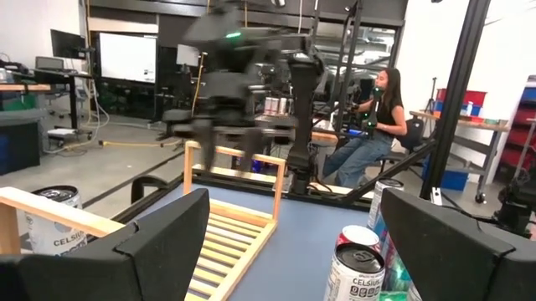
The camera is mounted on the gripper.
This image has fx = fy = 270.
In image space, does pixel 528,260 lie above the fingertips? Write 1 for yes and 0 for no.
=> 0
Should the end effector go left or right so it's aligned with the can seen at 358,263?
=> right
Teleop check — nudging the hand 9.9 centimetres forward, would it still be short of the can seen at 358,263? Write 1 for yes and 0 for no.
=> 1
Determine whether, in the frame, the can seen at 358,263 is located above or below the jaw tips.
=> below
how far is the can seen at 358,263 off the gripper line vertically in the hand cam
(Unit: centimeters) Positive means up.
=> -15.2
